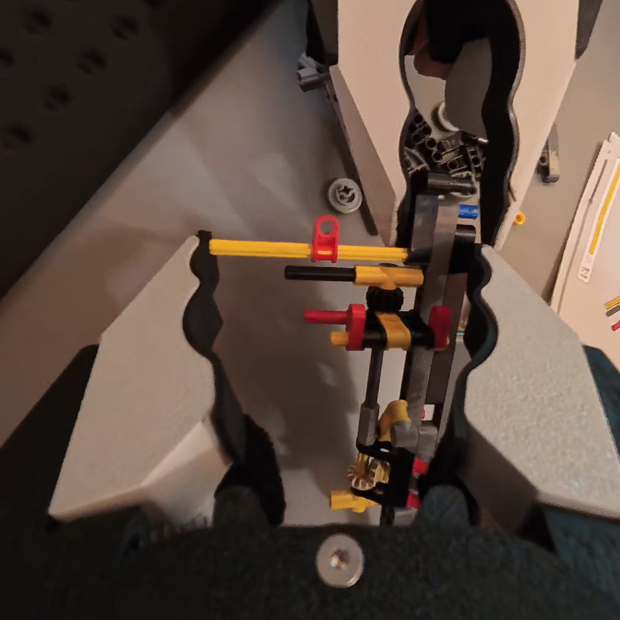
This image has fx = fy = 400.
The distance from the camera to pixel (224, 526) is 56 mm.
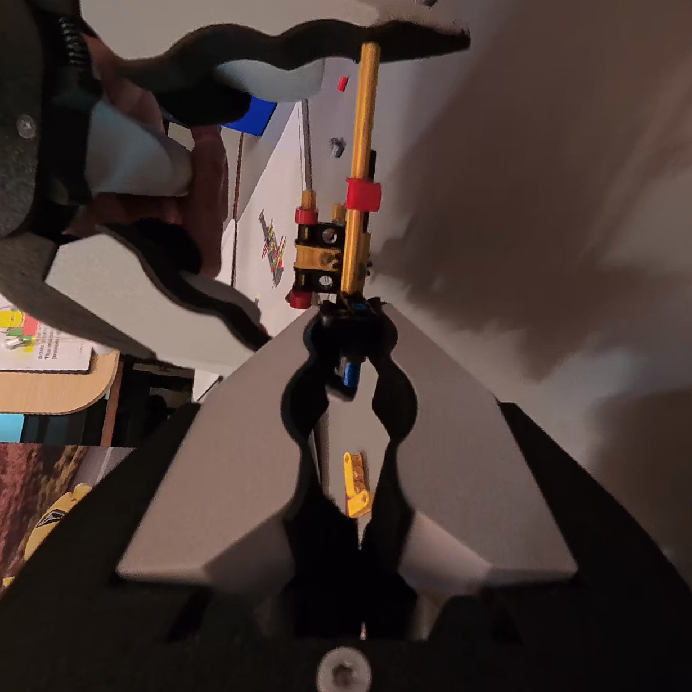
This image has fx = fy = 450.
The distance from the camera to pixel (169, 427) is 89 mm.
